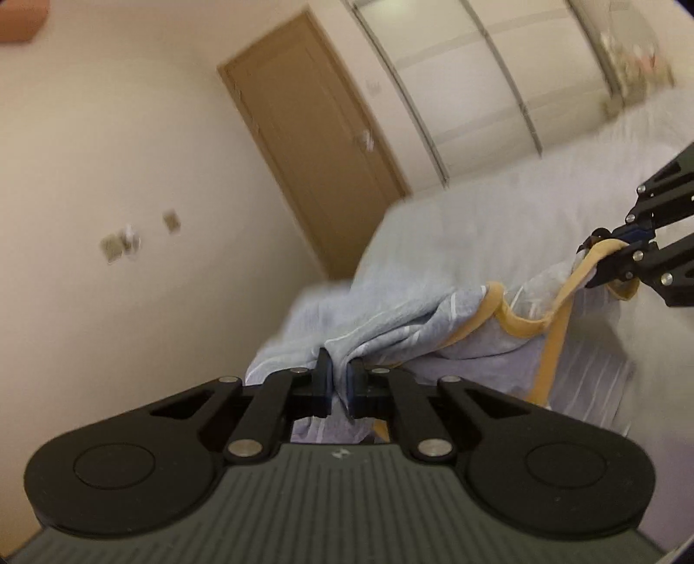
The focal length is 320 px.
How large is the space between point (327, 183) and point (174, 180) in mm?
1003

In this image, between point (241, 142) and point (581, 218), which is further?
point (241, 142)

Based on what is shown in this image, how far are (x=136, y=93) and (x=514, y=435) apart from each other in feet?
5.815

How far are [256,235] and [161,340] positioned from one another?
0.860 metres

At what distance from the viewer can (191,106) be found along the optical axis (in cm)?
149.0

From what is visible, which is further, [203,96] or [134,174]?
[203,96]

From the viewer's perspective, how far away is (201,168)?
4.807 feet

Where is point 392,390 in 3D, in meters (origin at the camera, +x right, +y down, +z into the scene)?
(0.015, 0.032, 0.090)

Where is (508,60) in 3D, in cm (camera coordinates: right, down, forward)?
(113.4, -148.3, 159.8)

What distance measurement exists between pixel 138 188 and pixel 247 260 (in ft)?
2.228

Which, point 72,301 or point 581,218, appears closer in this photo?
point 581,218

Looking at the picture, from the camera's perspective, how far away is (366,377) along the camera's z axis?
10.6 cm

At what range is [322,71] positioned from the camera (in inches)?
68.05

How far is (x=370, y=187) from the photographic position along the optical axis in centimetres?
197.0

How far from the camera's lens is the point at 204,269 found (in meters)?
1.328

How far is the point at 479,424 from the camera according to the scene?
0.065m

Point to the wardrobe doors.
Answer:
[499, 87]

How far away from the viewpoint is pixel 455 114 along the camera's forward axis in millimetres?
1792
